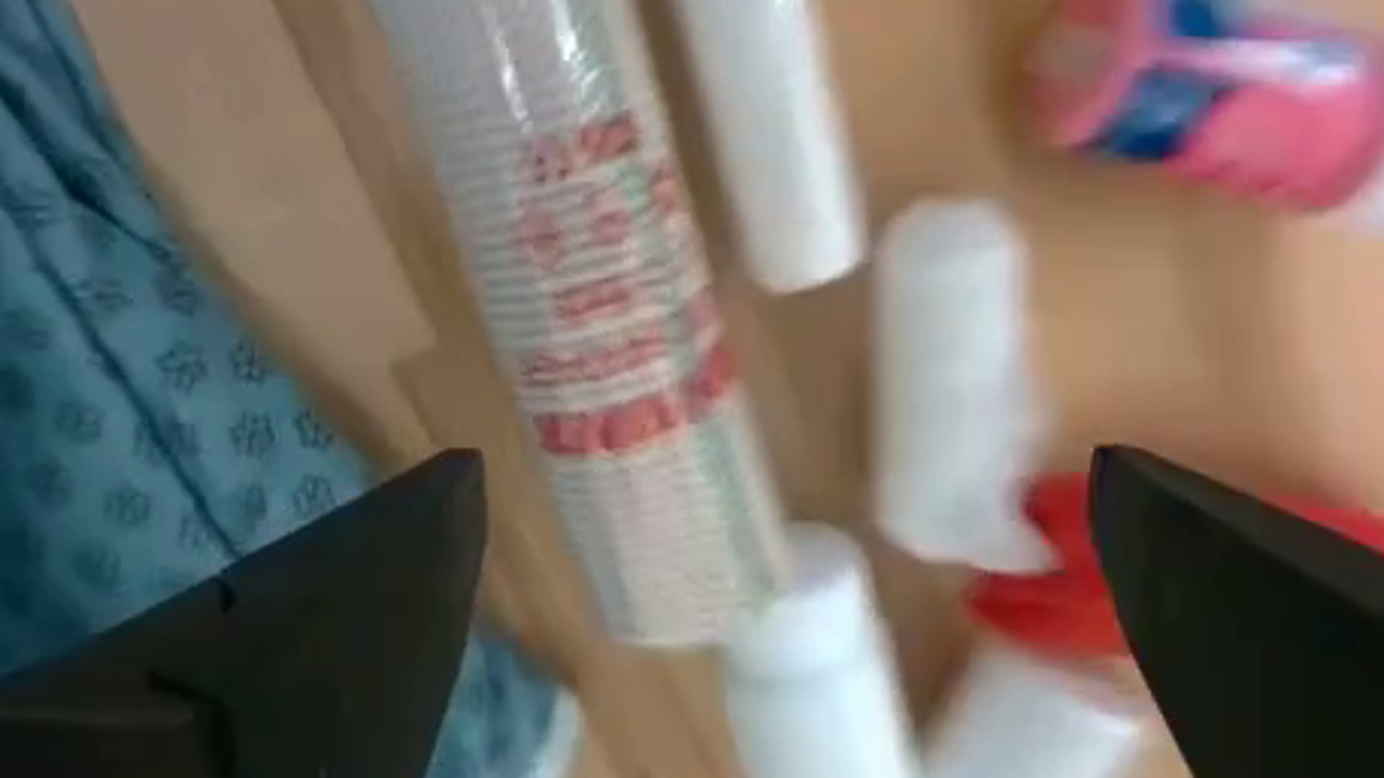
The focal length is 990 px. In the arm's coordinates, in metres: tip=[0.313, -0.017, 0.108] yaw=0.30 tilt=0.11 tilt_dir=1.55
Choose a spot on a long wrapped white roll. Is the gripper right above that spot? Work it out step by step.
Long wrapped white roll: pixel (561, 219)
Spot straight below the gripper: (752, 291)
Gap right in the image ≈ -0.037 m
Gap up in the image ≈ 0.023 m
Image right, in the arm's axes = (cos(yaw), sin(yaw)) = (cos(0.30), sin(0.30)) = (0.955, 0.296)
Image up, in the arm's axes = (-sin(yaw), cos(yaw)) = (-0.296, 0.955)
Move = gap right · image right + gap up · image up = -0.037 · (0.955, 0.296) + 0.023 · (-0.296, 0.955) = (-0.042, 0.011) m
Target = tip + move = (0.313, -0.017) + (-0.042, 0.011) = (0.271, -0.006) m
Distance to move = √((-0.042)² + 0.011²) = 0.043 m
Lined up (within 0.02 m)? 0.043 ≥ 0.02, so no
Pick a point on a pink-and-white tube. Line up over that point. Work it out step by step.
Pink-and-white tube: pixel (1243, 83)
Spot straight below the gripper: (752, 291)
Gap right in the image ≈ 0.088 m
Gap up in the image ≈ 0.047 m
Image right, in the arm's axes = (cos(yaw), sin(yaw)) = (cos(0.30), sin(0.30)) = (0.955, 0.296)
Image up, in the arm's axes = (-sin(yaw), cos(yaw)) = (-0.296, 0.955)
Move = gap right · image right + gap up · image up = 0.088 · (0.955, 0.296) + 0.047 · (-0.296, 0.955) = (0.070, 0.071) m
Target = tip + move = (0.313, -0.017) + (0.070, 0.071) = (0.383, 0.054) m
Distance to move = √(0.070² + 0.071²) = 0.100 m
Lined up to begin with (within 0.02 m)? 0.100 ≥ 0.02, so no
